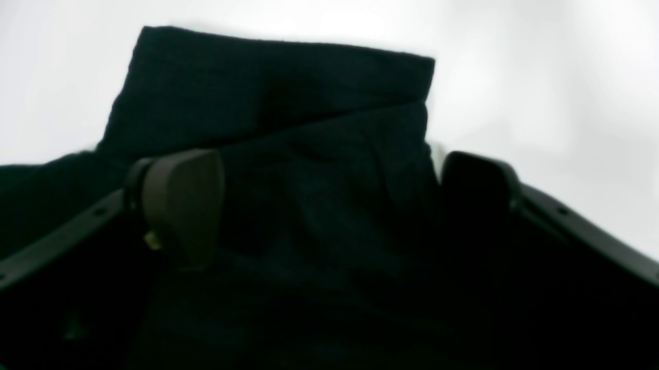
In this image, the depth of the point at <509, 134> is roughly 13.8 centimetres.
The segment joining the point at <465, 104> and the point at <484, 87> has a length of 1.2 centimetres.
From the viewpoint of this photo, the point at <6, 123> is 18.3 centimetres away.
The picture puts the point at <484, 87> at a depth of 14.0 centimetres.
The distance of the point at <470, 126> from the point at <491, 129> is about 1.0 centimetres.
